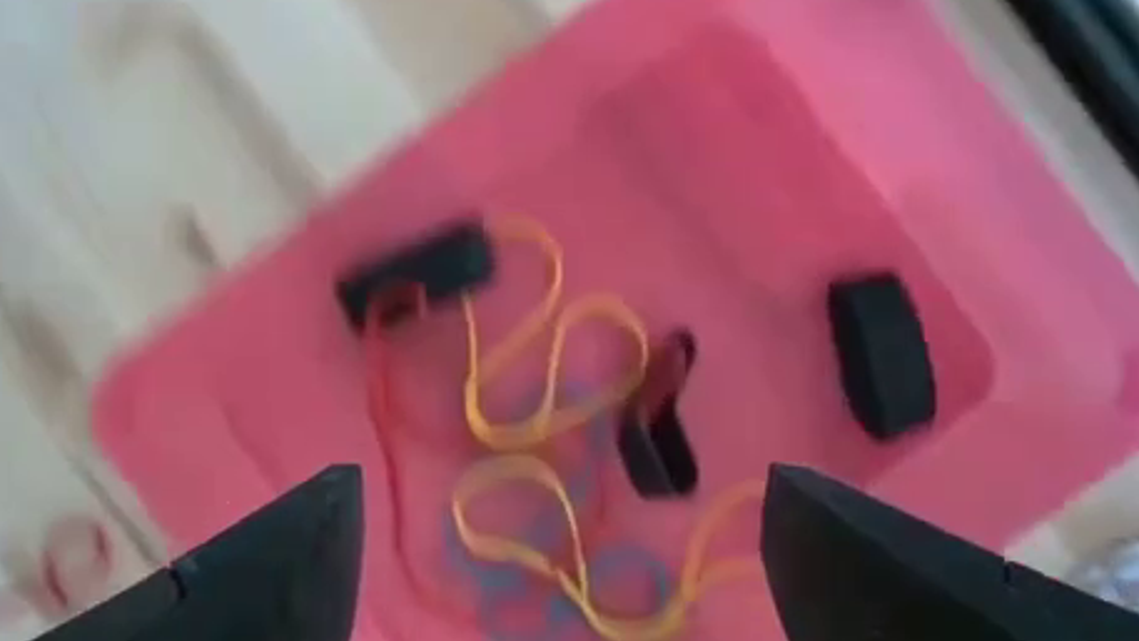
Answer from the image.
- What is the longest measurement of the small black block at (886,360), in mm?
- approx. 55mm
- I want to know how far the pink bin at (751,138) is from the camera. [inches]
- approx. 11.3in
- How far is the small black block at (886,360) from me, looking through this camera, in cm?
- approx. 26.5cm
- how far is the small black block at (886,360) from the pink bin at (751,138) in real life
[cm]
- approx. 9.0cm
